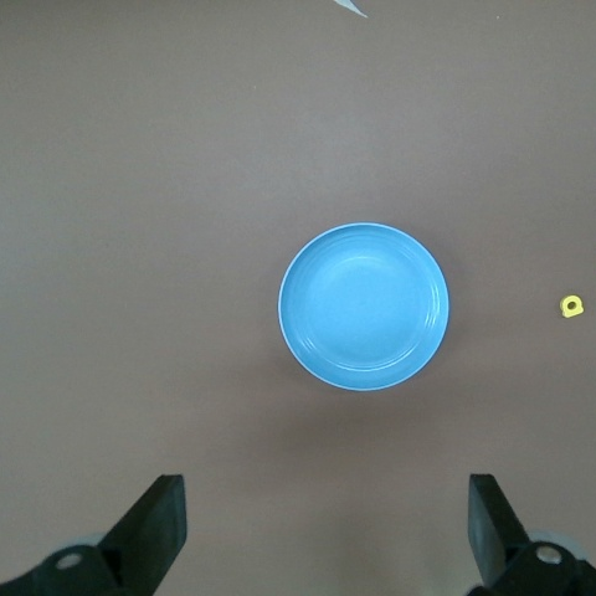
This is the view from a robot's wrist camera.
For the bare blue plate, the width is 20 centimetres.
